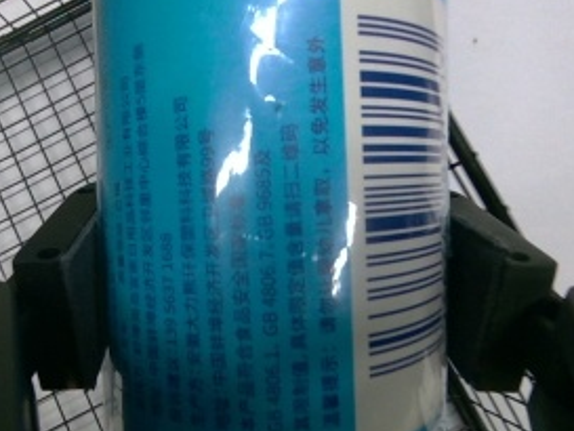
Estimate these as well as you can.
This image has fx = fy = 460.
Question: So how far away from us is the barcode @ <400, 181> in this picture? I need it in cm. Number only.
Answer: 7.2

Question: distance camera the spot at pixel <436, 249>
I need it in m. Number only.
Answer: 0.079

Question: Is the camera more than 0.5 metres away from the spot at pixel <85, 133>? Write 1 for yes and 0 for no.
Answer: 0

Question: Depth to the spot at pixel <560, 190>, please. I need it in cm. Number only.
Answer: 21.6

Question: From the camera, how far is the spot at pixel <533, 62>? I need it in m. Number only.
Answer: 0.224

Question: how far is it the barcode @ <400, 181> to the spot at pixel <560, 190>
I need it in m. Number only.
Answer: 0.177

